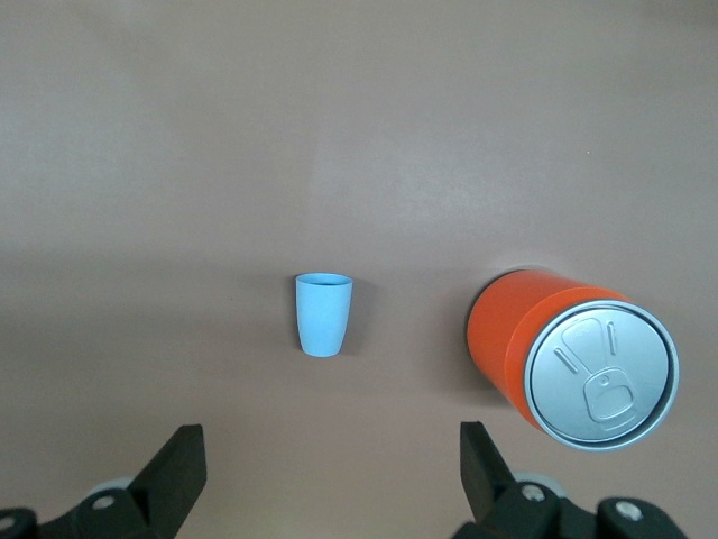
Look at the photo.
Question: At what distance from the camera does the orange can appear?
Answer: About 0.447 m from the camera.

Question: How close are the fingertips to the small light-blue tapered plastic cup, distance-wise?
Answer: The gap is 0.415 m.

Question: Left of the end effector or right of it, where's the orange can?
Answer: The orange can? right.

